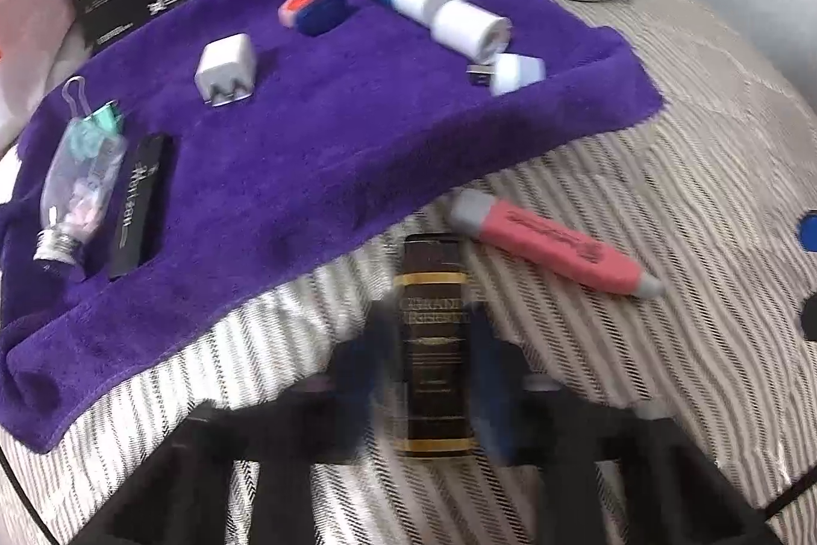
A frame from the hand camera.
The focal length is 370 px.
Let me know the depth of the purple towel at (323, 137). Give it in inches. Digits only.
6.4
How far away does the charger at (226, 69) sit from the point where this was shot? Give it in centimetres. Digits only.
15.9
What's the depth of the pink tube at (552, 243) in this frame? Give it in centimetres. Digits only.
12.9
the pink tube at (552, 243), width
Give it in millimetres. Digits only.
18
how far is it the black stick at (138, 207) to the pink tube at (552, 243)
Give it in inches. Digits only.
7.0
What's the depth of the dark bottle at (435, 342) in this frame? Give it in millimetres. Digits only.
114
